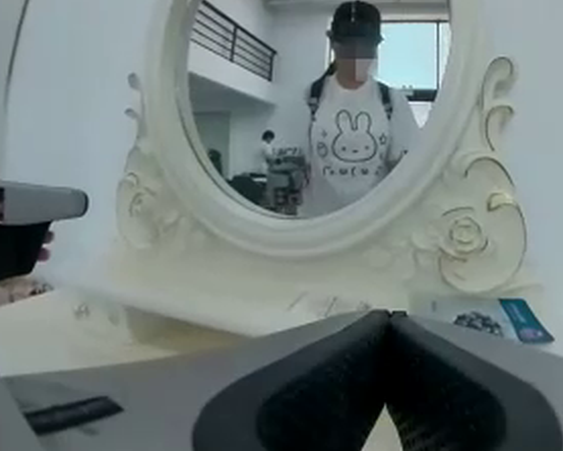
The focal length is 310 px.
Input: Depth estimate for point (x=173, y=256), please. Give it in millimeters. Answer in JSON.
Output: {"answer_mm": 539}
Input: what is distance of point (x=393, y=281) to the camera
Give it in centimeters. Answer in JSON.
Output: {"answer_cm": 38.7}
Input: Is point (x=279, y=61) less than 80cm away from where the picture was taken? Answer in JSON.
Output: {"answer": true}
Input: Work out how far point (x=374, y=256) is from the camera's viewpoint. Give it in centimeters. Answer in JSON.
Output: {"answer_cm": 39.2}
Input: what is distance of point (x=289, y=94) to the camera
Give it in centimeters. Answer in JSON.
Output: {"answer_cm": 44.7}
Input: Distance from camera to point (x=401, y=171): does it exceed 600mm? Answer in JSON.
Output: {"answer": false}
